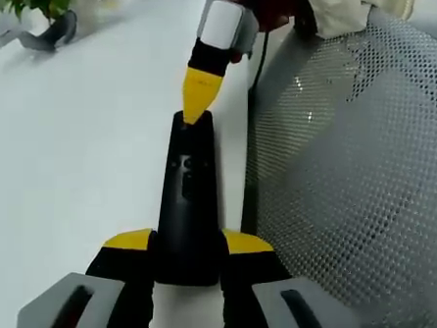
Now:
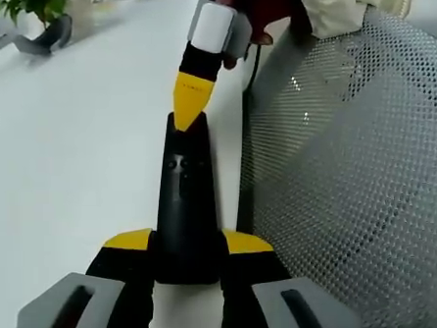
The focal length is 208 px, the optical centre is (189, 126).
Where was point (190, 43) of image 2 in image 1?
[199, 39]
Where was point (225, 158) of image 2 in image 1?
[229, 158]
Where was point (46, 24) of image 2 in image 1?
[51, 20]
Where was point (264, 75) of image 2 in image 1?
[268, 74]
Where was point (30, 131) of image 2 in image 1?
[35, 126]
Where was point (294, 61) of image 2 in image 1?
[299, 61]
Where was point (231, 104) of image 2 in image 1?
[236, 103]
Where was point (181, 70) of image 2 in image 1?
[190, 65]
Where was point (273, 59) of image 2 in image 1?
[278, 59]
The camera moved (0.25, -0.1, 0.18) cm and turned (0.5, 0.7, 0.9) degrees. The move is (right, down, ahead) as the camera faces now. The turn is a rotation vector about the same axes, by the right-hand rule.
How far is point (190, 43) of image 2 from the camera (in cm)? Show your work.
In image 1: (199, 39)
Lens distortion: too large to triangulate
Depth by eye ≈ 12.5 cm
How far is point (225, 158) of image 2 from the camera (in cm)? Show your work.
In image 1: (229, 158)
Lens distortion: small
With the camera's turn undone = (229, 158) rotated by (-0.5, -0.7, -0.9) degrees = (227, 159)
Disparity in x = 227 - 225 = 2 px, too small to triangulate
Depth by eye ≈ 17.3 cm
